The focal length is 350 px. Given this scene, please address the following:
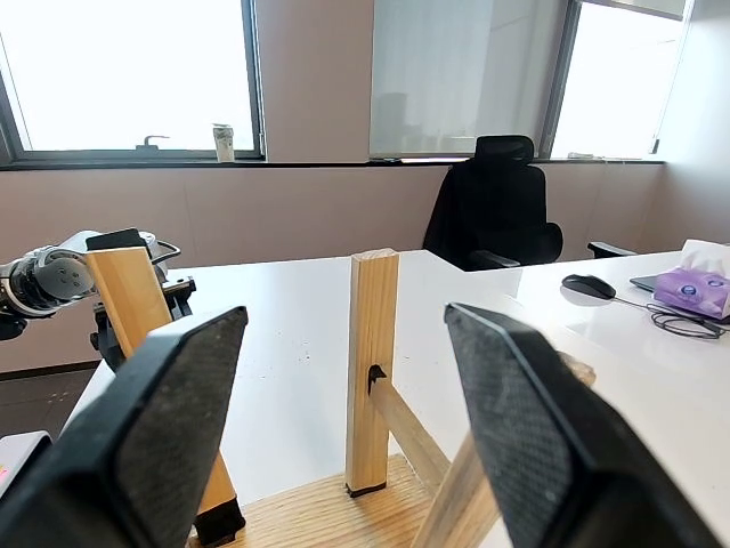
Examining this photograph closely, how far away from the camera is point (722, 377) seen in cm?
49.7

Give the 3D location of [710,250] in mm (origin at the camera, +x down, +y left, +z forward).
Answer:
(-84, -683, 665)

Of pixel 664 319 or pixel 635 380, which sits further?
pixel 664 319

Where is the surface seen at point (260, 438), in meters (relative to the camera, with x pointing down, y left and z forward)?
(0.164, 0.110, 0.394)

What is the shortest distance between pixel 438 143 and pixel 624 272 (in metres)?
1.105

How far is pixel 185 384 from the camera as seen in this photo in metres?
0.071

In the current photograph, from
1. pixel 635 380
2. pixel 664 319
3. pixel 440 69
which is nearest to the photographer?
pixel 635 380

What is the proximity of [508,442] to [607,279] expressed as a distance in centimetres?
95.8

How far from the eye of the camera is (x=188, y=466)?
7.2 cm

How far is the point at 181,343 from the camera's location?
0.072 meters

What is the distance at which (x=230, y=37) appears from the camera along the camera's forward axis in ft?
4.378

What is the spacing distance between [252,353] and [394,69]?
1486mm

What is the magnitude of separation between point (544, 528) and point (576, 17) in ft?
7.532

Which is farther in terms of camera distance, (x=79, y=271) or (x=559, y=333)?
(x=559, y=333)

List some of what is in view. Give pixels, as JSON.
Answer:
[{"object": "office chair", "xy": [496, 200]}]

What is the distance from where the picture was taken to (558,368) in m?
0.065

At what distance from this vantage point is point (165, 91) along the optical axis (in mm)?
1341

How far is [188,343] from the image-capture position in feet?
0.238
